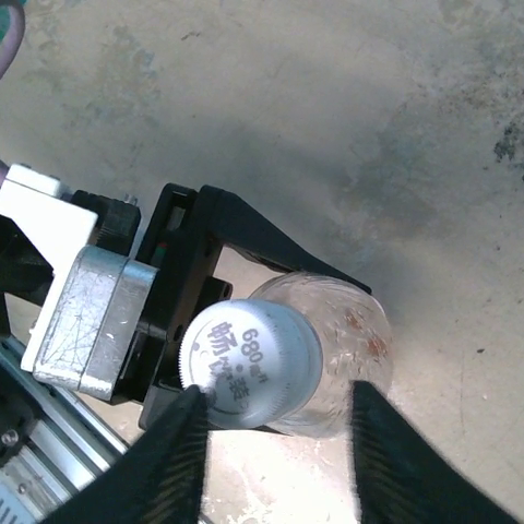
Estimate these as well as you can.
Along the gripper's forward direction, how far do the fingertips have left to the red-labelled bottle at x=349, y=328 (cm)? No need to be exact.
8cm forward.
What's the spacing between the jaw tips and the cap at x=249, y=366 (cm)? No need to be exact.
Around 1cm, I'd say.
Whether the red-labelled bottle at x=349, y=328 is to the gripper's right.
yes
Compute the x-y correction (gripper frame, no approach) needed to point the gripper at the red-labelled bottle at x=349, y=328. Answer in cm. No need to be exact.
It's 3cm right and 4cm down in the gripper's frame.
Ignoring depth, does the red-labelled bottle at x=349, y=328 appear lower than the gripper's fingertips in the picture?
No.
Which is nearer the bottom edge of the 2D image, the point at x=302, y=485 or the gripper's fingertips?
The point at x=302, y=485 is nearer the bottom of the 2D image than the gripper's fingertips.
